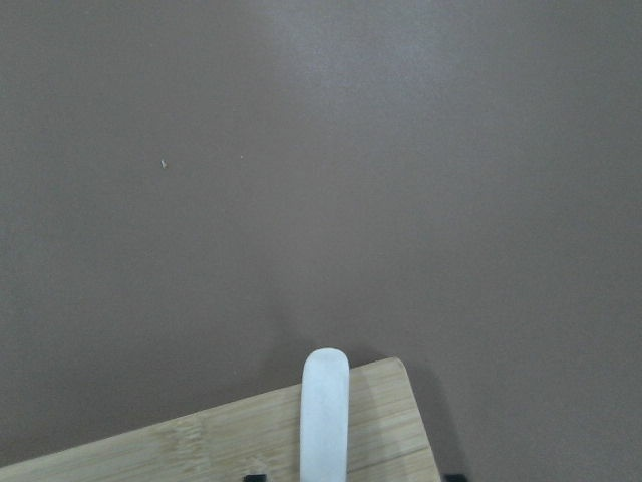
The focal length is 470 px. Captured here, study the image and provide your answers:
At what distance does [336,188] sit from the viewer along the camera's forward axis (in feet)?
0.706

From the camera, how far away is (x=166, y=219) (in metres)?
0.210

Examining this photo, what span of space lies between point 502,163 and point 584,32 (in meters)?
0.090

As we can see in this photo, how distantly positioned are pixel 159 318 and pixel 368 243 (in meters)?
0.096

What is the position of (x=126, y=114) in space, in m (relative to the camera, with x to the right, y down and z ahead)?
(-0.093, -0.062, 0.224)

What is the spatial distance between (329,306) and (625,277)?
132mm

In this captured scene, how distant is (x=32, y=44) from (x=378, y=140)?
0.180m

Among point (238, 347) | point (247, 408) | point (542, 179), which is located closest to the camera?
point (247, 408)

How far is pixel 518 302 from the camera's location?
202mm

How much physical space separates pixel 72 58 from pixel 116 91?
31 mm

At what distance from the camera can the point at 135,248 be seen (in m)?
0.206

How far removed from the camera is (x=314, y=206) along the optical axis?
213 mm

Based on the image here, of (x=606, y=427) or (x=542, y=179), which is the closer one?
(x=606, y=427)

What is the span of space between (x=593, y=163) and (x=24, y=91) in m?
0.276

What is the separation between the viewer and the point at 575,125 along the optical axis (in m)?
0.226

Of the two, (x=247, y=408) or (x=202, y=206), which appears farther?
(x=202, y=206)

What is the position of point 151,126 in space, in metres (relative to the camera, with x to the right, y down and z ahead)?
(-0.081, -0.056, 0.222)

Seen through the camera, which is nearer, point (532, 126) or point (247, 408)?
point (247, 408)

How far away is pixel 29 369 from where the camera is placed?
0.192m

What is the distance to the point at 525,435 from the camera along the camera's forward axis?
188 millimetres

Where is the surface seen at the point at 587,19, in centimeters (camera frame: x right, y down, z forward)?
(13.9, -11.7, 24.2)

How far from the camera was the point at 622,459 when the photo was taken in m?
0.186

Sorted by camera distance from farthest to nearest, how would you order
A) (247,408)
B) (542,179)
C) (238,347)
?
(542,179), (238,347), (247,408)
